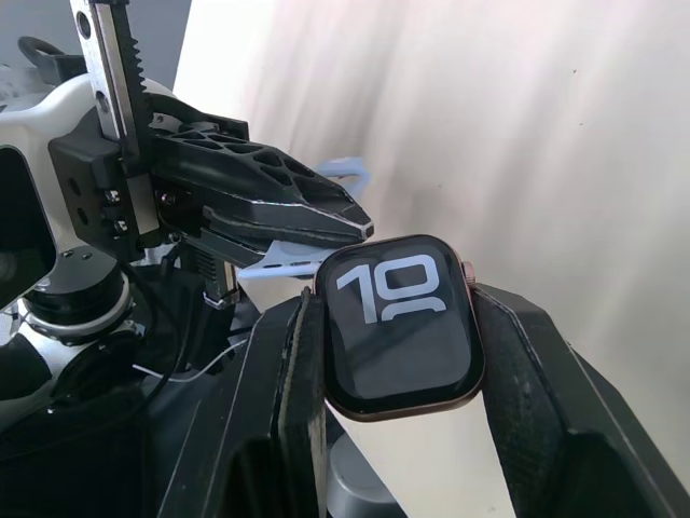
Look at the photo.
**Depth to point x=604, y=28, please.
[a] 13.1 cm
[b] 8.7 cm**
[a]

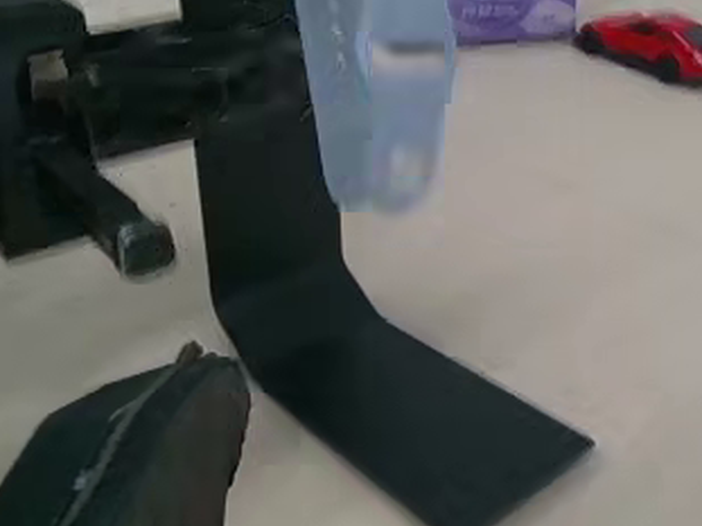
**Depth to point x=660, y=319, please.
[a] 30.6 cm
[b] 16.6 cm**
[a]

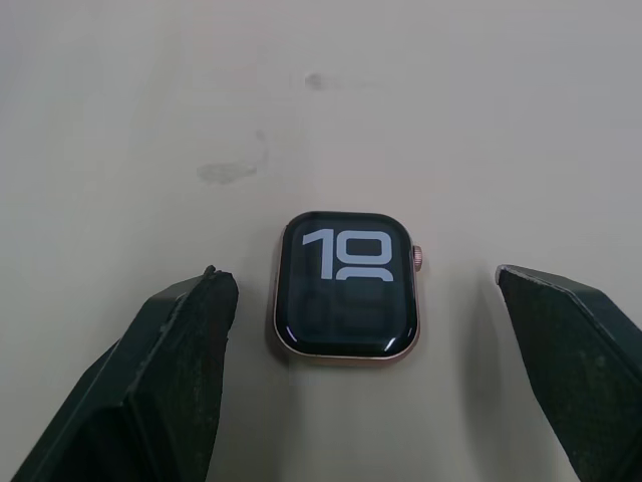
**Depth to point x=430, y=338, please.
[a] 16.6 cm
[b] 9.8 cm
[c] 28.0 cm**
[b]

